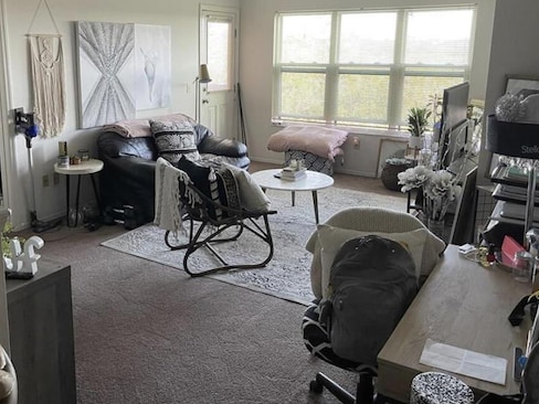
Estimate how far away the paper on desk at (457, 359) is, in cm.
151.5
